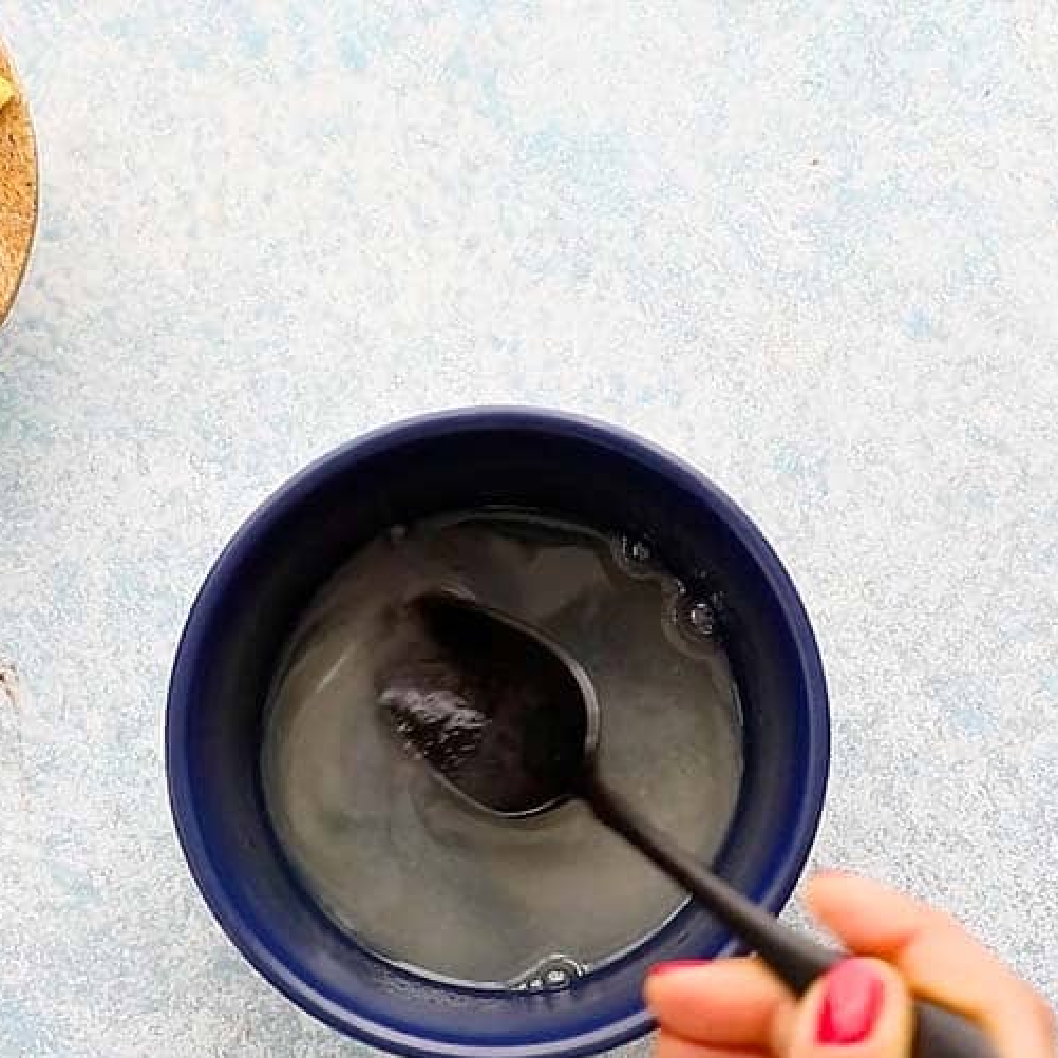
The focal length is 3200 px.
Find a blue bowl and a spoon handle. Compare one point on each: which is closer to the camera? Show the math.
Blue bowl: pixel (288, 588), depth ≈ 63.9 cm
Spoon handle: pixel (795, 959), depth ≈ 56.4 cm
Comparison: 56.4 < 63.9
Closer: spoon handle
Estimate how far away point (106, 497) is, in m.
0.688
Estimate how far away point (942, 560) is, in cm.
68.8
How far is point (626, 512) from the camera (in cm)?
64.0
